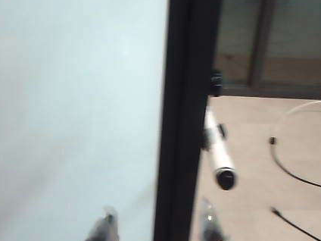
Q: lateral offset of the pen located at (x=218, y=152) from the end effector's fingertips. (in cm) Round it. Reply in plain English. Centering the tool tip on the pen located at (x=218, y=152) calls for a sideways translation of 3 cm right.
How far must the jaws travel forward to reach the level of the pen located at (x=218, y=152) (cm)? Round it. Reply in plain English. The fingertips would draw level with the pen located at (x=218, y=152) after a forward move of 14 cm.
